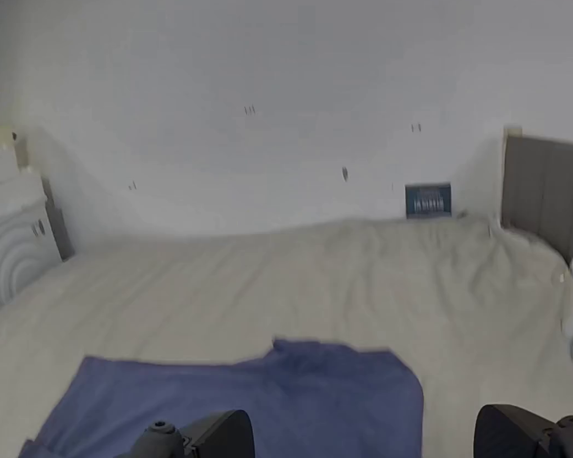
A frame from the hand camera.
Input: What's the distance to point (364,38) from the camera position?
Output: About 38.7 inches from the camera.
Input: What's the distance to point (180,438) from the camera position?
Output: About 2.9 inches from the camera.
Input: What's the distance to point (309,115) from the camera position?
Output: About 44.1 inches from the camera.
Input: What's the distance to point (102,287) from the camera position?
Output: About 37.2 inches from the camera.
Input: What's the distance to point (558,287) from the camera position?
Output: About 17.6 inches from the camera.
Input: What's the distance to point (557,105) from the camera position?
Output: About 32.8 inches from the camera.
